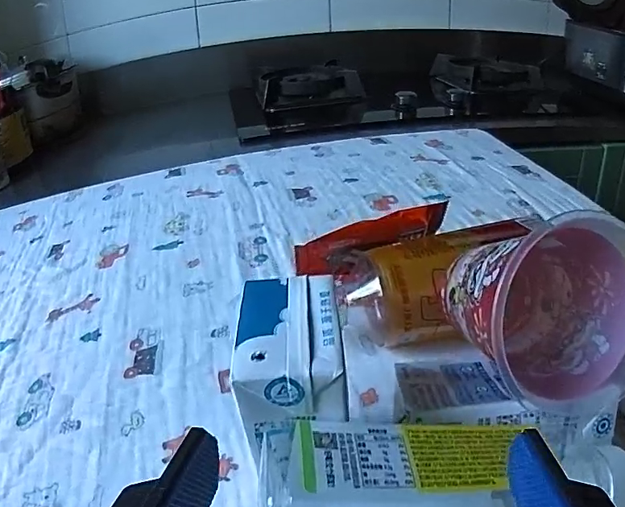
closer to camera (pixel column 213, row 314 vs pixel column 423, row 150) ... pixel column 213, row 314
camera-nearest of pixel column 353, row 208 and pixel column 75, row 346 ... pixel column 75, row 346
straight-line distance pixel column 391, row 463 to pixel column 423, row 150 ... 55.9 centimeters
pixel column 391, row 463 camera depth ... 15.7 centimeters
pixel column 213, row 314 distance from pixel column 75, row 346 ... 11.7 centimeters
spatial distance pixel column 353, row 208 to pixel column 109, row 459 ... 34.3 centimeters
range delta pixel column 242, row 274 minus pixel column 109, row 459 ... 16.0 centimeters
